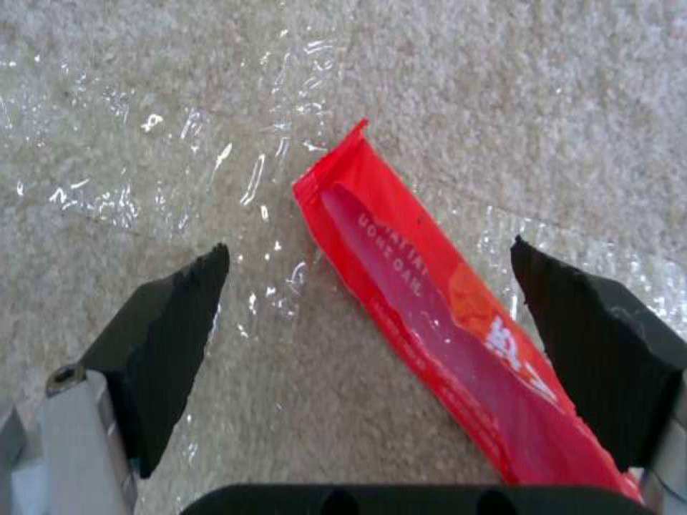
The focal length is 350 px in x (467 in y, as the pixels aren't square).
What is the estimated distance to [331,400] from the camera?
12.8cm

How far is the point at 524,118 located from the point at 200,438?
0.558 feet

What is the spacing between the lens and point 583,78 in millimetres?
171

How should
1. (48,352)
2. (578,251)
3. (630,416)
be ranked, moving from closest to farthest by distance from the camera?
(630,416), (48,352), (578,251)

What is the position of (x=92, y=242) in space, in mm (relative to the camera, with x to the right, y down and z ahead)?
(-93, -4, 128)

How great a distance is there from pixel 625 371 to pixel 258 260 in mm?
113

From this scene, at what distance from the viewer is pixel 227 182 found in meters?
0.138

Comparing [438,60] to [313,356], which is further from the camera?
[438,60]

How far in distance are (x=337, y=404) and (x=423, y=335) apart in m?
0.037

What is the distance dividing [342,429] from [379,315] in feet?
0.111

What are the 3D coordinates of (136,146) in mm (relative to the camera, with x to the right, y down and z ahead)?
(-81, -33, 136)

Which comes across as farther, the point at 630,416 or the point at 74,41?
the point at 74,41

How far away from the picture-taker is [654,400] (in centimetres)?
7.0

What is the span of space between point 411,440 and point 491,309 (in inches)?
1.83

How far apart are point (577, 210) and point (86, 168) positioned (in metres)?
0.205

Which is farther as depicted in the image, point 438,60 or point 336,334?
point 438,60

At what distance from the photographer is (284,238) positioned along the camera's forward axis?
13.7 cm

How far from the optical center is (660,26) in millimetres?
184

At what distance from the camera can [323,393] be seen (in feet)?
0.422

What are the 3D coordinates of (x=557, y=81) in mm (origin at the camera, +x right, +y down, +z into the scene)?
(104, -65, 169)

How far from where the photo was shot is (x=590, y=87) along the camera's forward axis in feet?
0.559

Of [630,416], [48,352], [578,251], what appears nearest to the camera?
[630,416]

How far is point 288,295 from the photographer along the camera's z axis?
13.3cm
